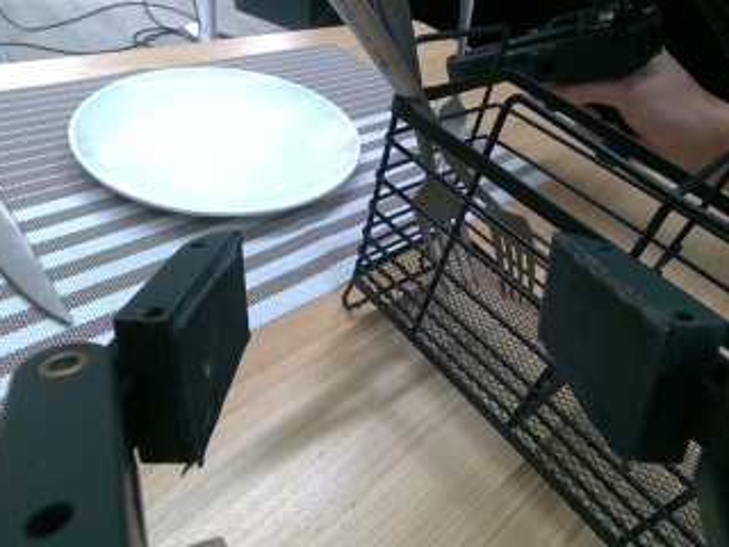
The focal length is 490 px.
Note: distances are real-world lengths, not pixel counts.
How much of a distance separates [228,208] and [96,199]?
0.086 m

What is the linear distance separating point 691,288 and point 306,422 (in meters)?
0.293

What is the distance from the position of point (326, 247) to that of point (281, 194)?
5.2 centimetres

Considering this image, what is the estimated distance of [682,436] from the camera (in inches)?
3.01

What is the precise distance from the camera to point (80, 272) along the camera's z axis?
0.863 feet

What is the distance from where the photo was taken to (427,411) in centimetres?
24.2

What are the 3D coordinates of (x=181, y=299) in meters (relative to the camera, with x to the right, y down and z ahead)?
(-0.028, 0.004, 0.076)

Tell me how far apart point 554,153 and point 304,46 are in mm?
290

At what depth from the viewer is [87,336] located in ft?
0.776

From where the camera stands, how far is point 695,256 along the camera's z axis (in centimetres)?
38.4

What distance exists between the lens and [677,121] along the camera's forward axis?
324 mm

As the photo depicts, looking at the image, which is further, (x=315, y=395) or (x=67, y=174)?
(x=67, y=174)

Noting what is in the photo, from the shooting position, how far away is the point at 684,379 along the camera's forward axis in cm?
7.3

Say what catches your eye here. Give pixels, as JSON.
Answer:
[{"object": "black wire cutlery basket", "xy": [588, 229]}]

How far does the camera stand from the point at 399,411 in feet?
0.784

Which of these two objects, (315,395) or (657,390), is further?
(315,395)

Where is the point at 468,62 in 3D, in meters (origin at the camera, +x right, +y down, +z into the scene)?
(0.075, -0.153, 0.357)

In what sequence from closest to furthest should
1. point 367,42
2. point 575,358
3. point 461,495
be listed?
1. point 575,358
2. point 367,42
3. point 461,495
